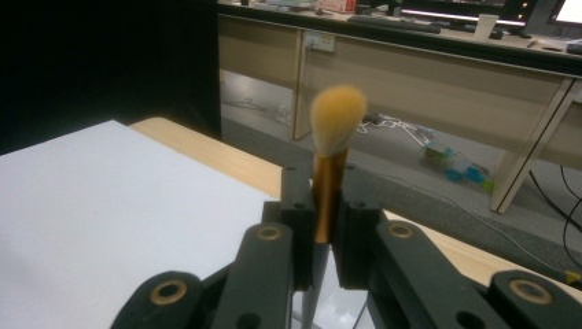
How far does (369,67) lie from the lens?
1.53 meters

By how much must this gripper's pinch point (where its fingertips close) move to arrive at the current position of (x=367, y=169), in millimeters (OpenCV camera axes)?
(442, 13, 1644)

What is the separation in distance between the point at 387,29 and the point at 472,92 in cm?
53.4

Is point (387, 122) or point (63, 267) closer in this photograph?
point (63, 267)

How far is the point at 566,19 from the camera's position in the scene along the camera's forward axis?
4.215 ft

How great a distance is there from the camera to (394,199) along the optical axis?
1.54 m

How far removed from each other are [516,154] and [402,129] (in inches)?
37.14

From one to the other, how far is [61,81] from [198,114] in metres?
0.60

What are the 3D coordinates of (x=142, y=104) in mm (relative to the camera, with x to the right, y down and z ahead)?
(-580, -238, 1158)

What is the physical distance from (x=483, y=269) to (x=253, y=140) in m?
1.68

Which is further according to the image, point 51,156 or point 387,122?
point 387,122

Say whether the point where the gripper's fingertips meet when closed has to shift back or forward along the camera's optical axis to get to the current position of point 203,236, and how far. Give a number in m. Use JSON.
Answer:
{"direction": "forward", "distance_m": 0.242}

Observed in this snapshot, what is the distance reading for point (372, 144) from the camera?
202.0 centimetres

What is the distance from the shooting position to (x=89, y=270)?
0.998 feet

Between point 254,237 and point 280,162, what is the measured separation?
1.70 meters

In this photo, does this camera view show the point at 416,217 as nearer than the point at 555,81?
No

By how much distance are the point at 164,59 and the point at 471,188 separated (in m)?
1.68

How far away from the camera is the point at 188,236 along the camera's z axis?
13.90 inches

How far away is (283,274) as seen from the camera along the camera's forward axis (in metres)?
0.06

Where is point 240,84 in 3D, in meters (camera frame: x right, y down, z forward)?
(-0.468, -0.769, 2.810)

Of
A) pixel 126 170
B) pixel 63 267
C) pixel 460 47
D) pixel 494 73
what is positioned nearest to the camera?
pixel 63 267

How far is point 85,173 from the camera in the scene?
0.44m

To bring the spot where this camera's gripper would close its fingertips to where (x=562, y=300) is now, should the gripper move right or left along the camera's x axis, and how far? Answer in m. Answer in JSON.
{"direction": "right", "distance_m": 0.039}

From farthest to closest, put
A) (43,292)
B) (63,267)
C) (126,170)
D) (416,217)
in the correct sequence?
(416,217)
(126,170)
(63,267)
(43,292)

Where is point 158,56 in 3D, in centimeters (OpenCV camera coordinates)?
(-51.0, -42.1, 114.5)

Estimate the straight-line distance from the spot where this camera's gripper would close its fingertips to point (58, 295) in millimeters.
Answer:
306

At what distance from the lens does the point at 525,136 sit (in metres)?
1.27
